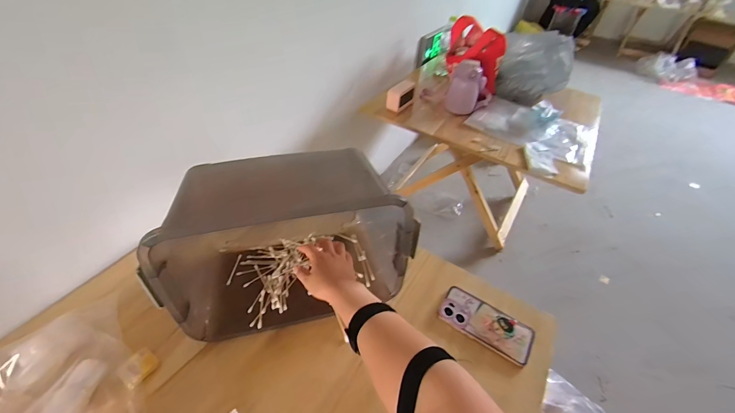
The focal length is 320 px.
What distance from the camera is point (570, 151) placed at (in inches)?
42.15

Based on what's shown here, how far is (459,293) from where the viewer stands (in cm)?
61.6

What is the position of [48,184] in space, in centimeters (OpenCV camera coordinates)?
(-57.5, -3.9, 56.9)

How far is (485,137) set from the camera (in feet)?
3.661

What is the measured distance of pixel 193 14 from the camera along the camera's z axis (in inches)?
27.75

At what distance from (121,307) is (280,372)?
31.0 cm

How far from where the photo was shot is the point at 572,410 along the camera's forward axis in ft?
2.947

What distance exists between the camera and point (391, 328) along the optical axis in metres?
0.365

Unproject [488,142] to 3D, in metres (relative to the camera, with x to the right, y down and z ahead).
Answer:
(0.419, -0.224, 1.099)

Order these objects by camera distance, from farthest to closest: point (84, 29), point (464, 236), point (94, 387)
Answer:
point (464, 236), point (84, 29), point (94, 387)

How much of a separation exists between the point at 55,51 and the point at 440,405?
32.90 inches

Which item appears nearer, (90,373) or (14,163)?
(90,373)

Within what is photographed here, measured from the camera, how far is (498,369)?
532mm

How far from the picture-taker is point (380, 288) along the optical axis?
606 mm

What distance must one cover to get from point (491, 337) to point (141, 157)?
80.2cm

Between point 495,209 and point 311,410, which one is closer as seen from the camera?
point 311,410

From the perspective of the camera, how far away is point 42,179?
0.563 m

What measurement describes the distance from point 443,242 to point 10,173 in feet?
5.034

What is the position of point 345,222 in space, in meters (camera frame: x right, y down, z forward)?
(-0.050, 0.036, 0.711)

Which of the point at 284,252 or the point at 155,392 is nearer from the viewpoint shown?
the point at 155,392

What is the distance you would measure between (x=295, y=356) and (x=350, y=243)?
0.249 metres

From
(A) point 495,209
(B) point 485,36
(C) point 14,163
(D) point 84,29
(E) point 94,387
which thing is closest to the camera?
(E) point 94,387

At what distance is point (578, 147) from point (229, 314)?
1151 mm
